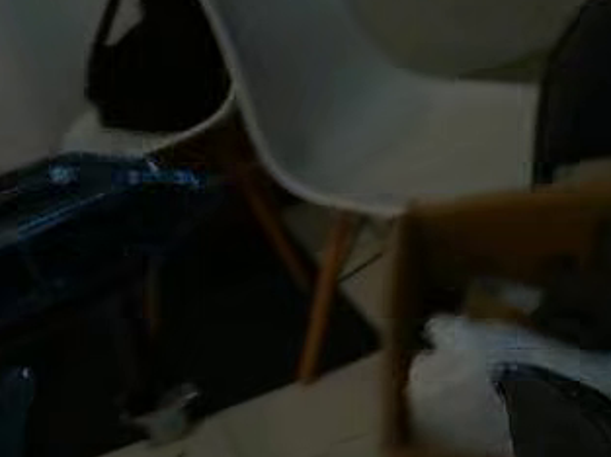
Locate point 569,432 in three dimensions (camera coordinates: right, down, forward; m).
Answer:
(0.030, 0.024, 0.096)

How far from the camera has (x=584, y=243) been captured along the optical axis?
705 mm

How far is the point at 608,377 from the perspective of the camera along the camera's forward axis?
505 millimetres

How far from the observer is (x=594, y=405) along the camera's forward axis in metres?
0.095

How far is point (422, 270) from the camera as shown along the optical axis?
716mm

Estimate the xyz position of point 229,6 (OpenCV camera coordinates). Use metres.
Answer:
(-0.107, -0.305, 1.112)

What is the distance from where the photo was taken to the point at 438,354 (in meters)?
0.521

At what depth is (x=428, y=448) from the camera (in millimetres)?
491

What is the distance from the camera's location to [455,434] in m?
0.494

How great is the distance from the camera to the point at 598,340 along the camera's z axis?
0.530m

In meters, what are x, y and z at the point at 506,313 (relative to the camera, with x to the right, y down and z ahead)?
(0.164, 0.070, 0.681)

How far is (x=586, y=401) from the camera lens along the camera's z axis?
0.316 feet
